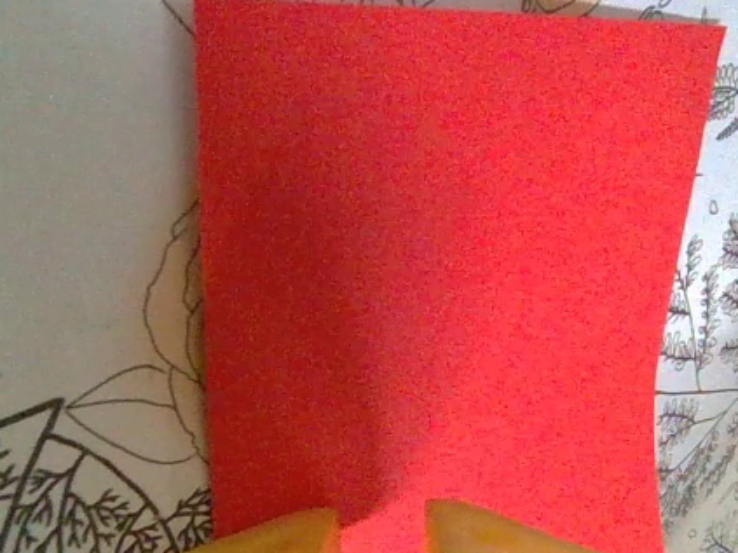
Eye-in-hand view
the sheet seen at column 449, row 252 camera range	9 cm.
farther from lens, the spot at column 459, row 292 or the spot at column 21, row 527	The spot at column 459, row 292.
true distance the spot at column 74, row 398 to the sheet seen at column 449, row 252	5 cm.
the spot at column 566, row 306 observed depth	10 cm.
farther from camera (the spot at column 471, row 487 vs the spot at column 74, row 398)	The spot at column 471, row 487.
